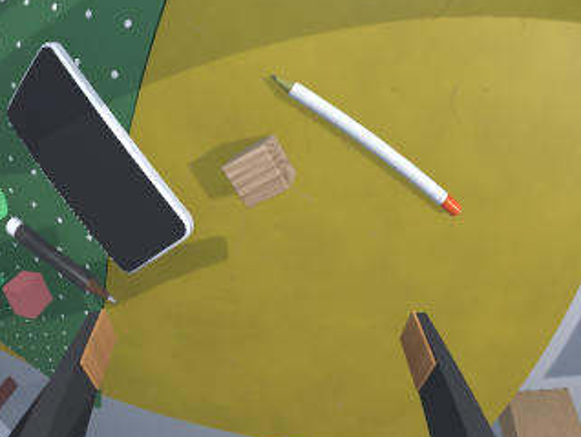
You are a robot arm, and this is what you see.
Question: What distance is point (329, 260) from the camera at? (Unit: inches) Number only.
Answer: 7.4

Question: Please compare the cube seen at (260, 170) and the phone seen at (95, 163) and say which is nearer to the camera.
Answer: cube

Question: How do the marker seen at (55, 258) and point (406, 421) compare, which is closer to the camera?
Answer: marker seen at (55, 258)

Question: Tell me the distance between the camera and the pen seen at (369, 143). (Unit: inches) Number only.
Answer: 5.8

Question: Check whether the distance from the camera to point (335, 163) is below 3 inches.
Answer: no

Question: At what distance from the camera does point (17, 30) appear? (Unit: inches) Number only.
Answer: 5.7

